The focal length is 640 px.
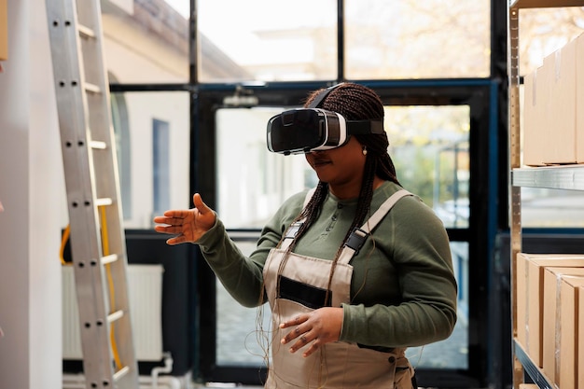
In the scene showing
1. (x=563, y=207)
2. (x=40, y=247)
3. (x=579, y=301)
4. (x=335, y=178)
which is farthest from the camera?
(x=563, y=207)

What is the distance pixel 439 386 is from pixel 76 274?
6.88 feet

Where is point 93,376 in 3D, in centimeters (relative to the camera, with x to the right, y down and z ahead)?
(-87, 79, 279)

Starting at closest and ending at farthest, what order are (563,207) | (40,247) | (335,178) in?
(335,178) < (40,247) < (563,207)

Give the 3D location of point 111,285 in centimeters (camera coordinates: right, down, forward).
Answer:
(-87, 44, 307)

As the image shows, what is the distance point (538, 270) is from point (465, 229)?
203 centimetres

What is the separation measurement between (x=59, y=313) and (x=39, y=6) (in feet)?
4.70

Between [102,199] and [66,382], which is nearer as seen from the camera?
[102,199]

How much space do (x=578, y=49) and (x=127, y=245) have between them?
9.79ft

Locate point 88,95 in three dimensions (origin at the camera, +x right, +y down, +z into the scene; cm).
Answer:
(-96, -46, 300)

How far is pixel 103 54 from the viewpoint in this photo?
301 centimetres

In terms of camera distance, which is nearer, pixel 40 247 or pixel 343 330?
pixel 343 330

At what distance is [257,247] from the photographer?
74.3 inches

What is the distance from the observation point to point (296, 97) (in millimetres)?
3701

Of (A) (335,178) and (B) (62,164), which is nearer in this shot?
(A) (335,178)

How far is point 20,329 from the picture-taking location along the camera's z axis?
111 inches

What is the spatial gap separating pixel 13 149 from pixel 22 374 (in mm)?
990

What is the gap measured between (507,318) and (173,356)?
1918mm

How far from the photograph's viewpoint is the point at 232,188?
12.5 ft

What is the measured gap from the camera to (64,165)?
2.81 m

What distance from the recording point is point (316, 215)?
1742 millimetres

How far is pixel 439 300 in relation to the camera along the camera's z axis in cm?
146

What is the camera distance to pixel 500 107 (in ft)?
11.7
